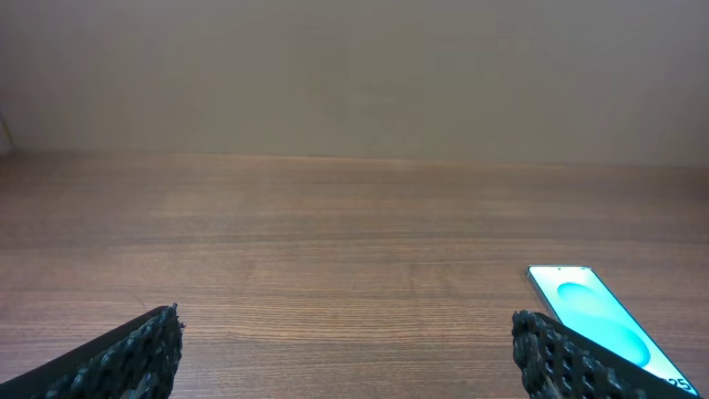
Would you need to slide right to line up with the phone?
Yes
How much more must the gripper move forward for its fingers to be level with the phone?
194 mm
